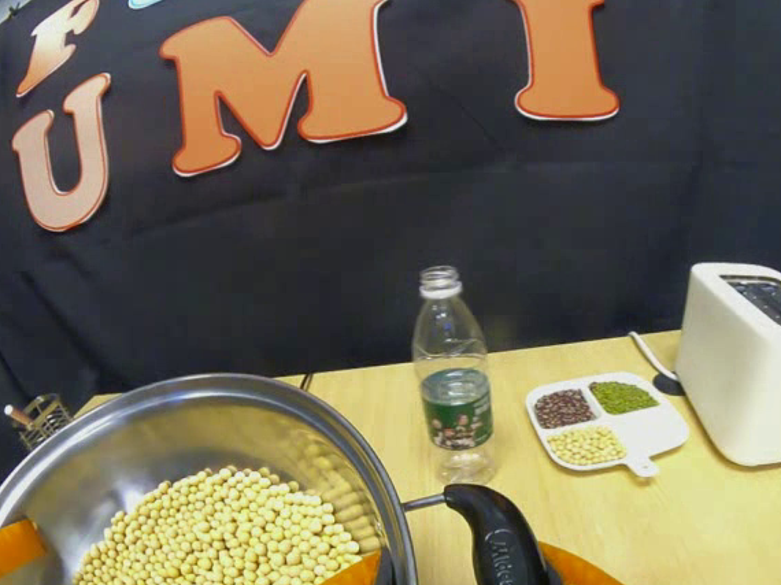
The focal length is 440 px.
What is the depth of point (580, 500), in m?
0.361
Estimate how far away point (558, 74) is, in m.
0.491
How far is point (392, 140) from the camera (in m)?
0.525
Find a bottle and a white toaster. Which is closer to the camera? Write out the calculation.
Bottle: pixel (447, 332), depth ≈ 32.5 cm
White toaster: pixel (770, 343), depth ≈ 28.8 cm
Depths: 28.8 < 32.5
Closer to the camera: white toaster
